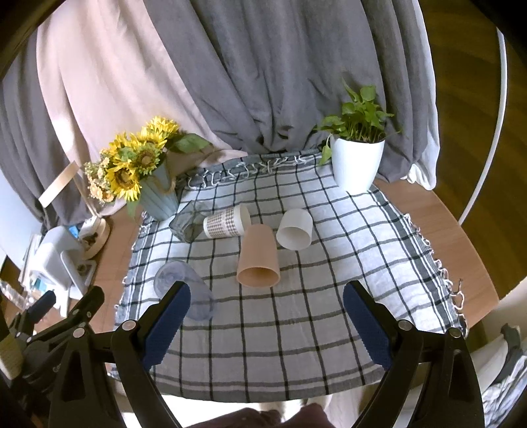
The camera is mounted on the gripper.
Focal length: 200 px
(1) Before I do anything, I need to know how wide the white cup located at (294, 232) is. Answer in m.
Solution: about 0.062 metres
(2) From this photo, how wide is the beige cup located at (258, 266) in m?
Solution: about 0.064 metres
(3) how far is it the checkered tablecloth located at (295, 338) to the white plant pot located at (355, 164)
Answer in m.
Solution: about 0.386 metres
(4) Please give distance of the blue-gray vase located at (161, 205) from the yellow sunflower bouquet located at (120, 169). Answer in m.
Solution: about 0.179 metres
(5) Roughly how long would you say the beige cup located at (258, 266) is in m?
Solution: about 0.118 metres
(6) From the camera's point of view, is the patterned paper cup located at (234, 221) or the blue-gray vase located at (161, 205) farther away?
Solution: the blue-gray vase
